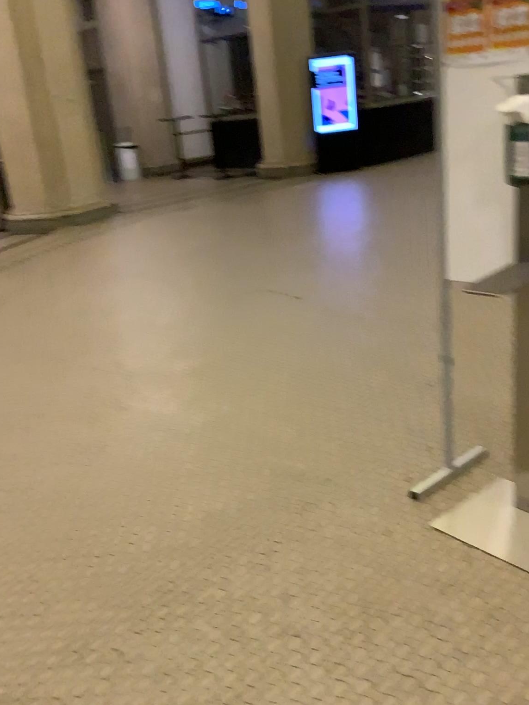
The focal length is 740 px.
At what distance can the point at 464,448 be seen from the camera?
284cm

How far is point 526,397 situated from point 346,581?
2.50 feet

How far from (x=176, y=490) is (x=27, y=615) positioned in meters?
0.76

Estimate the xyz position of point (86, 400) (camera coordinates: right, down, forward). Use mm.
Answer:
(-906, 245, 3754)

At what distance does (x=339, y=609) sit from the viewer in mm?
2051

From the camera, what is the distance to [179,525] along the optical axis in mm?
2561

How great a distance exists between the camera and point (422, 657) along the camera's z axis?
1.84 metres

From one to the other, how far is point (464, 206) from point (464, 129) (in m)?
0.23

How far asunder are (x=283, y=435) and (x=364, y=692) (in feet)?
4.79

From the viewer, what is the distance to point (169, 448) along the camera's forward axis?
10.3ft

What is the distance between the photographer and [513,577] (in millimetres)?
2087

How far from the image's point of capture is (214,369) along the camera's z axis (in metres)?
3.97

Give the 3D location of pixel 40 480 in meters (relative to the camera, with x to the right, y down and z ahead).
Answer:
(-0.91, 0.52, 2.99)

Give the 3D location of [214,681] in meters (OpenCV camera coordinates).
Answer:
(-0.13, 0.83, 1.84)

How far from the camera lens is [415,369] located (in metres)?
3.69

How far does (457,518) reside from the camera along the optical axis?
239 centimetres

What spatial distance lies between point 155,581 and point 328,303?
9.41 feet

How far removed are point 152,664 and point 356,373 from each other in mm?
2059
